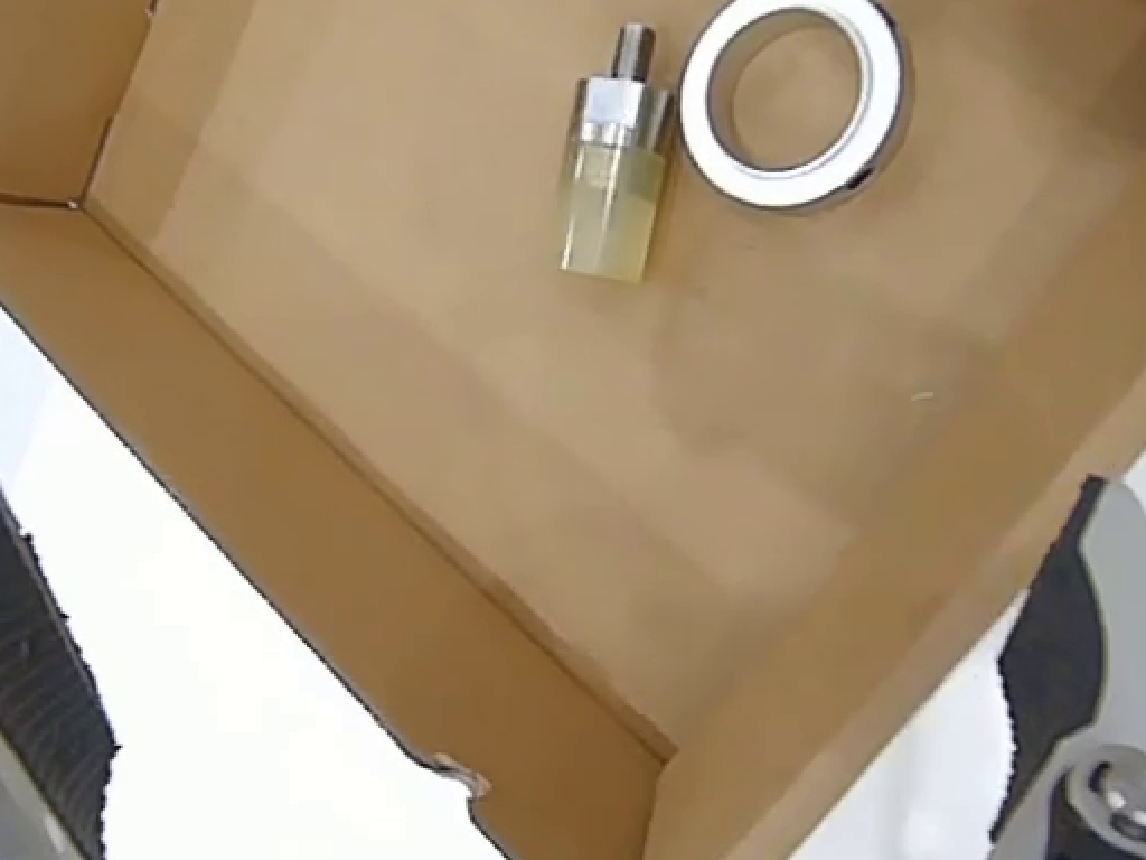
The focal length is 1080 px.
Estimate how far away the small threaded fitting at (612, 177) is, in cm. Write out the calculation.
Physical size ~ 6.0 cm
Opposite edges: (597, 275), (638, 25)
Apparent size = sqrt((638 - 597)**2 + (275 - 25)**2) = 253 px
Distance from the camera = focal length * physical size / apparent size = 1080 * 6.0 / 253 = 25.6 cm
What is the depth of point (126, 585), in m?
0.40
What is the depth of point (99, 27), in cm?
34.2
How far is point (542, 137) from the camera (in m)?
0.28
